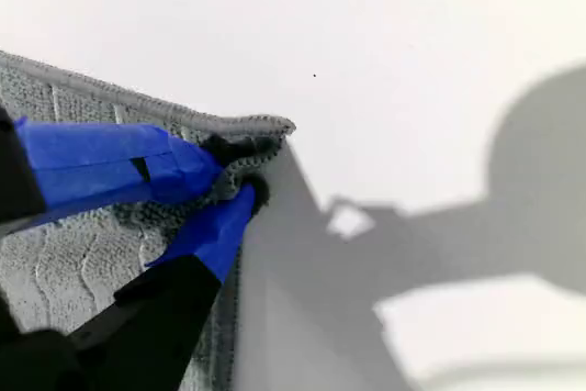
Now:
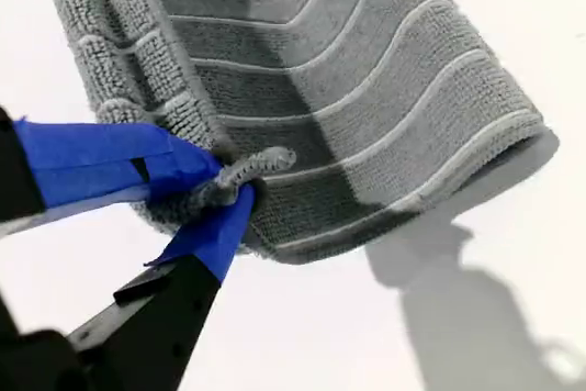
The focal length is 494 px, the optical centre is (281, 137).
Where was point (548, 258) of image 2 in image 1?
out of view
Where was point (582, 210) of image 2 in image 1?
out of view
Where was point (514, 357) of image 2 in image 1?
out of view
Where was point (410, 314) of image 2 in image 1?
out of view
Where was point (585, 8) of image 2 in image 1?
out of view
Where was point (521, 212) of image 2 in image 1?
out of view
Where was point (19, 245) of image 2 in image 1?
out of view
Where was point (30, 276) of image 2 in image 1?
out of view
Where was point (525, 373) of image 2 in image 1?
out of view
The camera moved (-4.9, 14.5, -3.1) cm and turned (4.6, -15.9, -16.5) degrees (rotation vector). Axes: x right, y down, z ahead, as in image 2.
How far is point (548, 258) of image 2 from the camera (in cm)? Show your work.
In image 1: out of view, so can't triangulate
Estimated depth ~ 17.0 cm
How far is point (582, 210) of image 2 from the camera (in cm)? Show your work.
In image 1: out of view, so can't triangulate
Estimated depth ~ 16.2 cm
